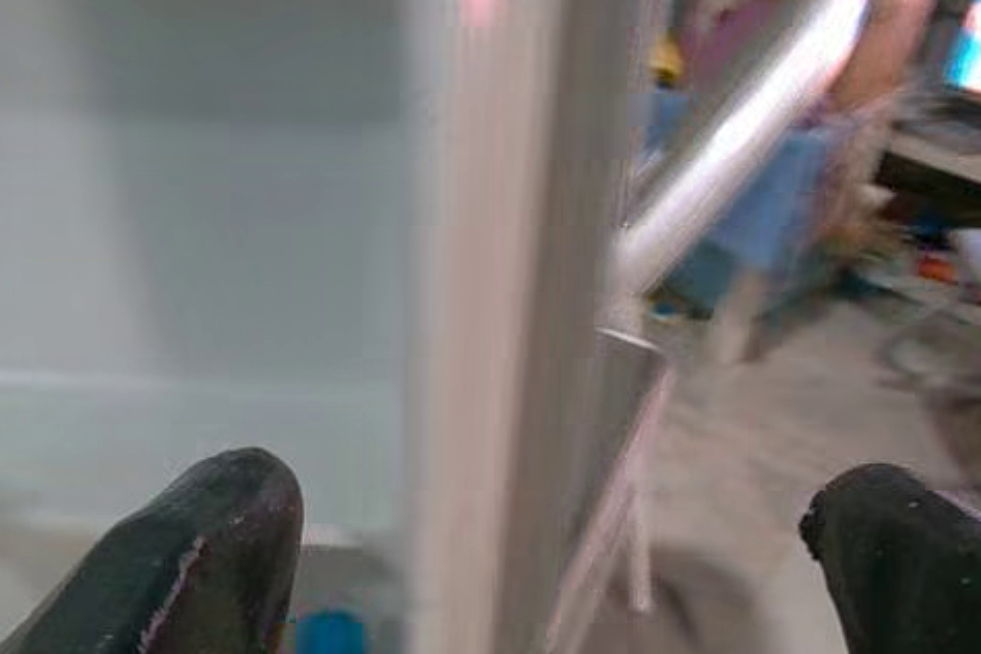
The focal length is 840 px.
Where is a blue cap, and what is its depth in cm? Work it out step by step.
Pixel: (317, 638)
Edge pixels: (296, 644), (365, 644)
Apparent size = 365 - 296 = 69 px
Real size ~ 3.1 cm
Depth = focal length * real size / apparent size = 840 * 3.1 / 69 = 37.7 cm
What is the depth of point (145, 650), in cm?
6.3
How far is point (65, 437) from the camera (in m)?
0.288
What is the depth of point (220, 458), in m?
0.095
